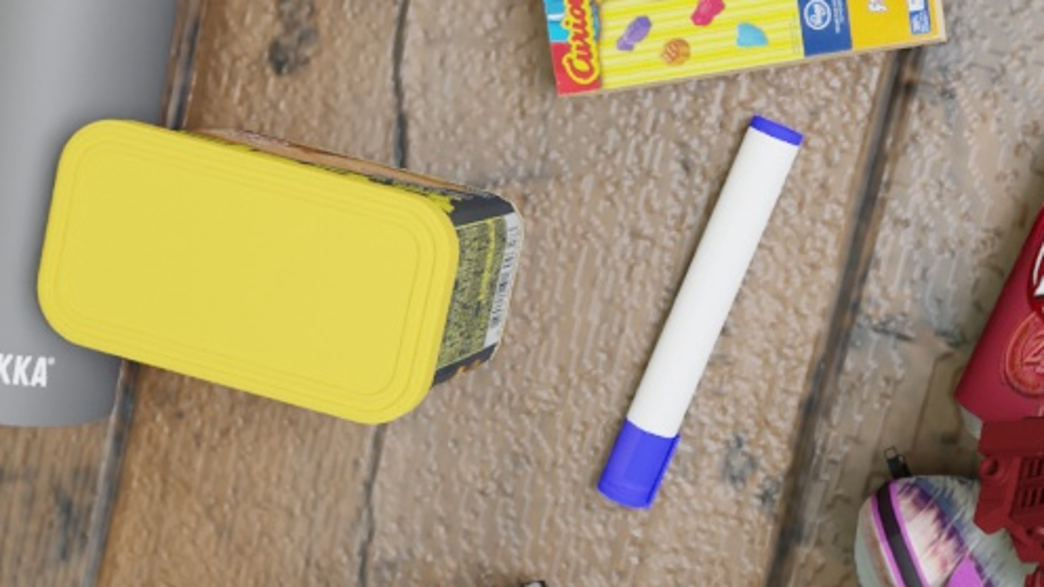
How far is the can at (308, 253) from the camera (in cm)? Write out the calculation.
Edges: (46, 217), (503, 326)
Actual span: about 15.8 cm
Apparent span = sqrt((503 - 46)^2 + (326 - 217)^2) = 470 px
Focal length: about 1930 px
Depth = focal length * actual span / apparent span = 1930 * 15.8 / 470 = 64.9 cm
